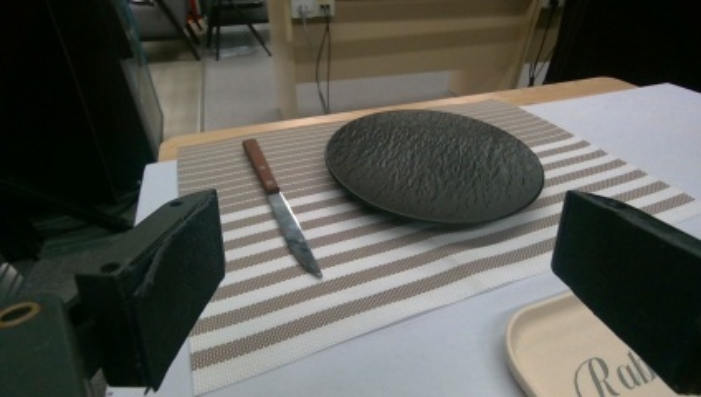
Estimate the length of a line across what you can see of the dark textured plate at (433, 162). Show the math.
Actual span ≈ 20.3 cm
Edges: (324, 158), (543, 174)
Span in pixels = √((543 − 324)² + (174 − 158)²) = 220 px
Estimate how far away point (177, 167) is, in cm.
36.9
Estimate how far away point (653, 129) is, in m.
0.463
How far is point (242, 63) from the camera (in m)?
2.794
